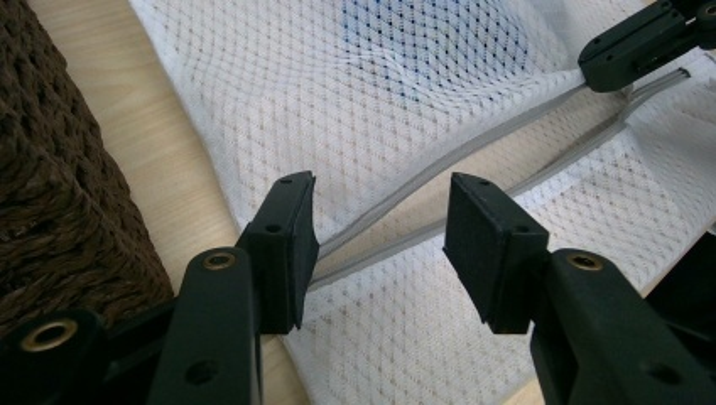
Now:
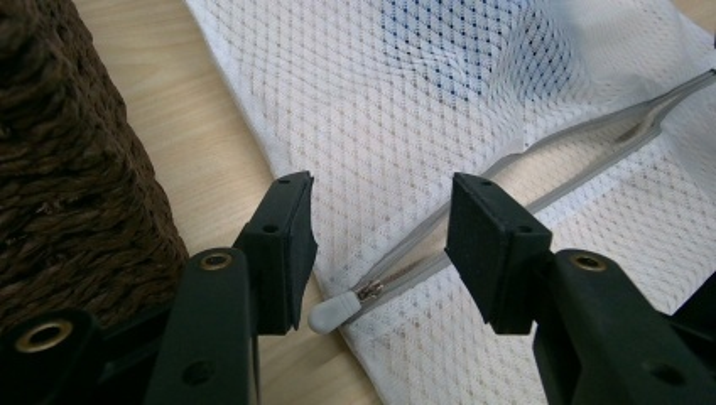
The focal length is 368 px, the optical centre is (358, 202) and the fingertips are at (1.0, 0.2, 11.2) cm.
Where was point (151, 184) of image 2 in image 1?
[121, 204]
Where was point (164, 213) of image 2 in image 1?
[136, 231]
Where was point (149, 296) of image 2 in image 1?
[125, 311]
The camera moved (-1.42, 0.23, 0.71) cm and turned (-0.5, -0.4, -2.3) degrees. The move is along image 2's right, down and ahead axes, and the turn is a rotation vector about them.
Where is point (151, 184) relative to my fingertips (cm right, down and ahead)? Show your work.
Same point in image 1: (121, 204)
Lens distortion: small
Corrected for the turn = (121, 204) rotated by (0.5, 0.4, 2.3) degrees = (125, 191)
Disparity in x = 125 - 151 = -26 px
Pixels from centre = 125 - 358 = -233 px
Depth = (focal length * move right - pixels from centre * move ahead) / disparity = (368 * (-1.42) - (-233) * 0.71) / (-26) = (-522.56 - (-165.43)) / (-26) = -357.13 / (-26) = 13.7 cm
Right of the camera = (x - centre x) * depth / focal length = (151 - 358) * 13.7 / 368 = -7.7 cm
Down from the camera = (y - centre y) * depth / focal length = (184 - 202) * 13.7 / 368 = -0.7 cm
From the fingertips = (right, down, depth) - fingertips = (-7.7, -0.7, 13.7) - (1.0, 0.2, 11.2) = (-8.7, -0.9, 2.5) cm
Between the fingers? no
